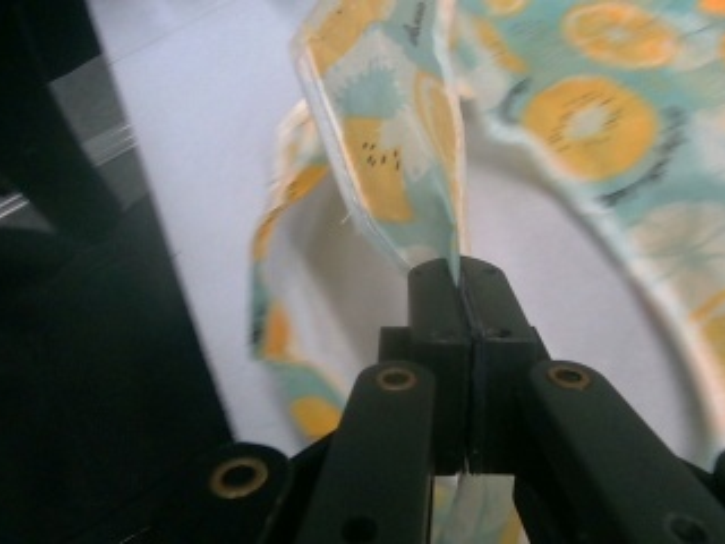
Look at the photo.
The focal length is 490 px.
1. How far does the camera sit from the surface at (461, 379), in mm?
Its depth is about 79 mm.
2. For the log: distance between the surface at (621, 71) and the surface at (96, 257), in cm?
Looks like 28.3 cm.
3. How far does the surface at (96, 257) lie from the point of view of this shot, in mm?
Close to 289 mm.
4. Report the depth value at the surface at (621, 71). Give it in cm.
Depth: 19.5 cm.
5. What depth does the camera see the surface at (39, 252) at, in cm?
Depth: 29.6 cm.
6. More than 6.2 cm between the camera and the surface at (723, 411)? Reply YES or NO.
YES
